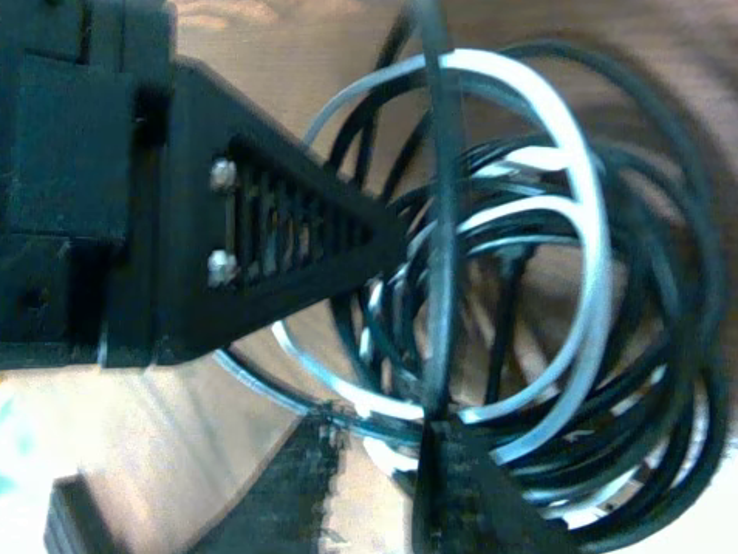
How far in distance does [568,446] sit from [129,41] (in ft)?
0.422

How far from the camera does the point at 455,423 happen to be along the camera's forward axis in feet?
0.288

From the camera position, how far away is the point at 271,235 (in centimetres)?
12.3

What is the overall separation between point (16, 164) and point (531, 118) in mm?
140

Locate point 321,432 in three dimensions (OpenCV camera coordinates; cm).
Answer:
(-0.8, 2.6, 8.5)

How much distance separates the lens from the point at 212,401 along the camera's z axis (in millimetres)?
296

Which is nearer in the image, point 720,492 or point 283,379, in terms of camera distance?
point 720,492

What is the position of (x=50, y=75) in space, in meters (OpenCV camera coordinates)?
(-0.048, -0.030, 0.075)

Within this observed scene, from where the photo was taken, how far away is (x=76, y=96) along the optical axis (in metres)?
0.077

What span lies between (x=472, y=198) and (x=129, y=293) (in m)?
0.107

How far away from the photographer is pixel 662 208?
0.137 metres

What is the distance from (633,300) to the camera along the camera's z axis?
0.425 feet

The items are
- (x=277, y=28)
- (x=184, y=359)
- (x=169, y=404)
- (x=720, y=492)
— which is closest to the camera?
(x=184, y=359)

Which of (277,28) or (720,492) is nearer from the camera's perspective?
(720,492)

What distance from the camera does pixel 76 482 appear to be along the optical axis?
1.449 ft

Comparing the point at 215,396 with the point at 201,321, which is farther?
the point at 215,396

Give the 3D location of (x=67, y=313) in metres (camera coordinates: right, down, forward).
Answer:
(-0.045, 0.005, 0.074)

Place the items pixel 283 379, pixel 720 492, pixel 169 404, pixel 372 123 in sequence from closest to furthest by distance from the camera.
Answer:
pixel 720 492, pixel 372 123, pixel 283 379, pixel 169 404

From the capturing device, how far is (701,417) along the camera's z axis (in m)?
0.124

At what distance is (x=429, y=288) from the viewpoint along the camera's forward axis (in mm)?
162

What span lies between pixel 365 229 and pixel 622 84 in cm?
8.7

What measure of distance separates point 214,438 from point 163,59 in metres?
0.250
